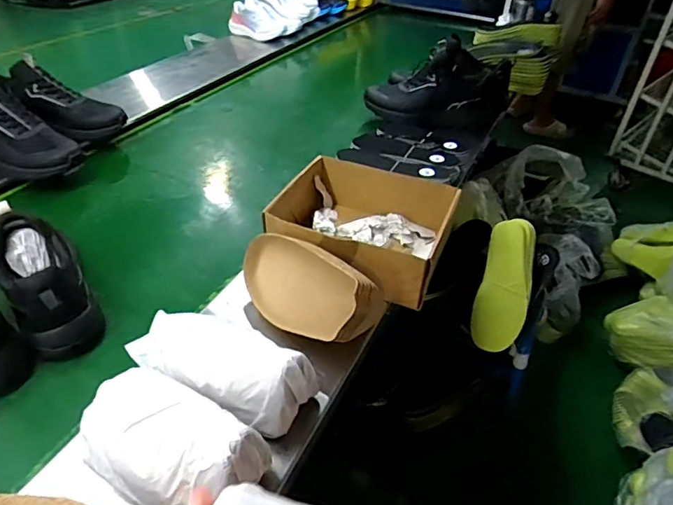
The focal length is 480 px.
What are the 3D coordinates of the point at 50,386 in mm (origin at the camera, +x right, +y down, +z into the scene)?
(-376, 176, 626)

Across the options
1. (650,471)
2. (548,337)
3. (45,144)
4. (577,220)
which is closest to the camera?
(45,144)

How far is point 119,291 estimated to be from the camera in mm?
782

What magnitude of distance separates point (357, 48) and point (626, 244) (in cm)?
134.1

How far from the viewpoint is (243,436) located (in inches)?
17.41

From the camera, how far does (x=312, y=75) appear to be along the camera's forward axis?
169.0 centimetres

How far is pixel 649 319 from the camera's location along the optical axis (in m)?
1.43

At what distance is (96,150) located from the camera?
1.08 m

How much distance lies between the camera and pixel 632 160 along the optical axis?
218.1cm

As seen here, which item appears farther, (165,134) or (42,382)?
(165,134)

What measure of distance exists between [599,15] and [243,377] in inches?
93.65

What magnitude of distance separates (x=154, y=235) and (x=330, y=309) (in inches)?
16.47

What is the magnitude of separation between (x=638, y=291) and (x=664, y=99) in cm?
103.3

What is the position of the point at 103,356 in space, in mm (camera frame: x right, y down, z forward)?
(-323, 143, 661)

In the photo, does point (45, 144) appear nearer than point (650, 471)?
Yes

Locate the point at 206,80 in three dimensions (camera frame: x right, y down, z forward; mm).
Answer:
(-382, -502, 1405)

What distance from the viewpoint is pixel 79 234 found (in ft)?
2.83

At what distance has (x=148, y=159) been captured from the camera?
109.0cm

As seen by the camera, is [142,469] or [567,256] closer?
[142,469]

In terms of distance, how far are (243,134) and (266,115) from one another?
0.13 m

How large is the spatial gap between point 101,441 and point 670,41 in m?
2.47

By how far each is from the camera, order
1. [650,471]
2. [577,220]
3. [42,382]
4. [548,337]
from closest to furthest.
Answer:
[42,382] < [650,471] < [548,337] < [577,220]

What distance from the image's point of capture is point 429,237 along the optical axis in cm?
83.4
